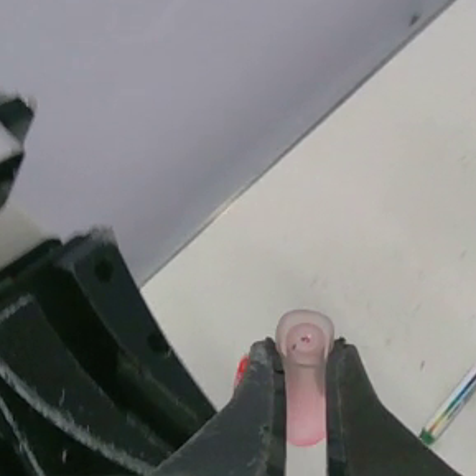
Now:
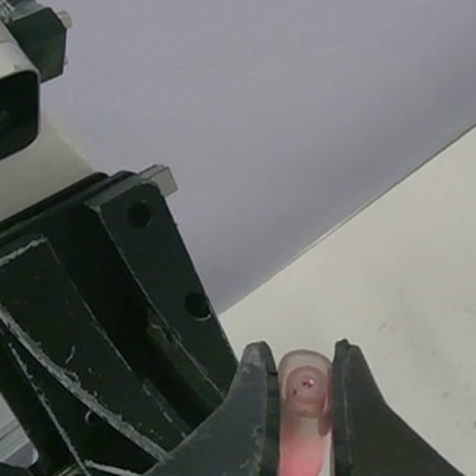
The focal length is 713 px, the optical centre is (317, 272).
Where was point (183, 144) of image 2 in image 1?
[78, 117]
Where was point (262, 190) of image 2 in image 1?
[164, 157]
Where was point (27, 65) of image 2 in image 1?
moved
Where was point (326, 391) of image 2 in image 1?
on the gripper
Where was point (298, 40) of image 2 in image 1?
[188, 1]
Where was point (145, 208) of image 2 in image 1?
moved
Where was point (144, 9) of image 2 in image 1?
out of view
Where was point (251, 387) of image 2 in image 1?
on the gripper
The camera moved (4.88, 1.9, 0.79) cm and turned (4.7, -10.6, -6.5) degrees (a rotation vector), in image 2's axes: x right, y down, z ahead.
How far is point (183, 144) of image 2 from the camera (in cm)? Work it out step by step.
In image 1: (78, 117)
Lens distortion: small
Corrected for the turn = (78, 117) rotated by (-4.7, 10.6, 6.5) degrees = (234, 165)
Shift in x = 234 - 183 = 51 px
Pixels from centre = 234 - 317 = -83 px
Depth = (focal length * move right - pixels from centre * move ahead) / shift = (713 * 4.88 - (-83) * 0.79) / 51 = (3479.44 - (-65.57)) / 51 = 3545.01 / 51 = 69.5 cm
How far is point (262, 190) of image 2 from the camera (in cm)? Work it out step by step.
In image 1: (164, 157)
Lens distortion: small
Corrected for the turn = (164, 157) rotated by (-4.7, 10.6, 6.5) degrees = (309, 209)
Shift in x = 309 - 262 = 47 px
Pixels from centre = 309 - 317 = -8 px
Depth = (focal length * move right - pixels from centre * move ahead) / shift = (713 * 4.88 - (-8) * 0.79) / 47 = (3479.44 - (-6.32)) / 47 = 3485.76 / 47 = 74.2 cm
